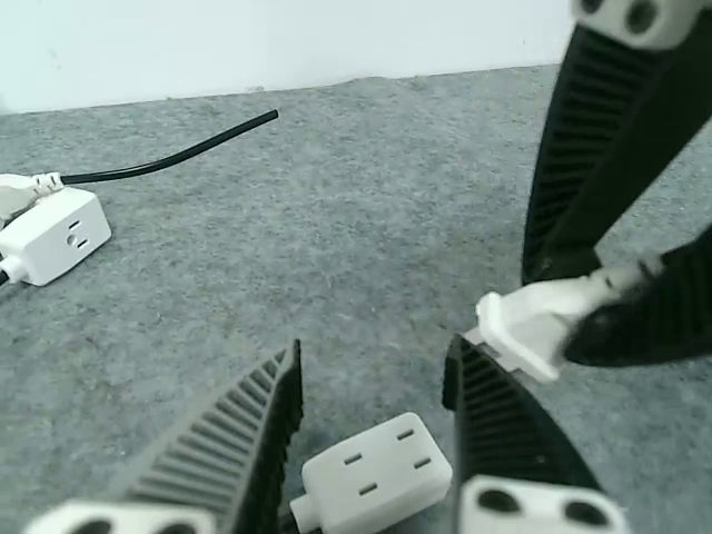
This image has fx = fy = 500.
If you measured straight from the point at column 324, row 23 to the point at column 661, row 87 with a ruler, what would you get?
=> 39.7 cm
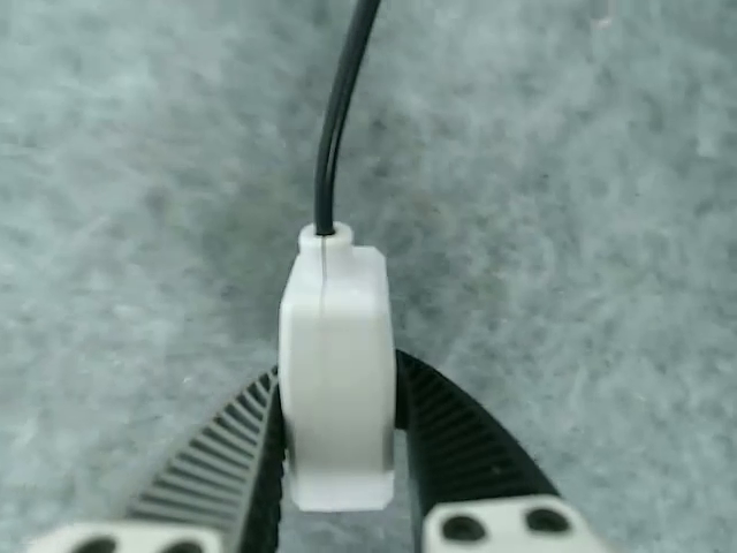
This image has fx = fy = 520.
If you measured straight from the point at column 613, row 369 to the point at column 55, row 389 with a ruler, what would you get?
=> 15.7 cm
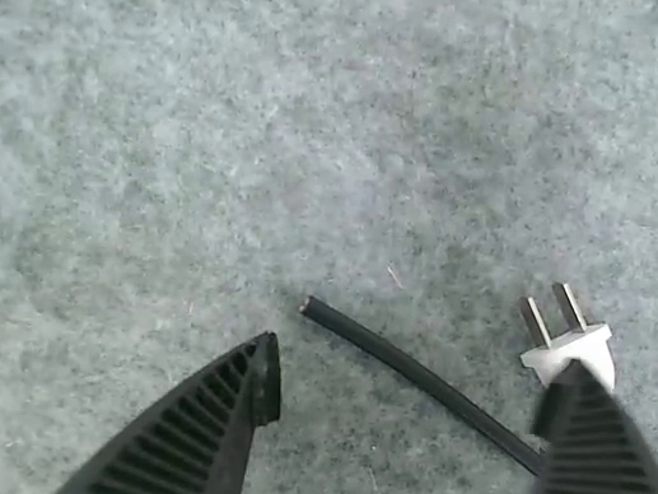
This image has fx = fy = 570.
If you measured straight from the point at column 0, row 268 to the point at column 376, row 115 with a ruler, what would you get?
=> 10.9 cm
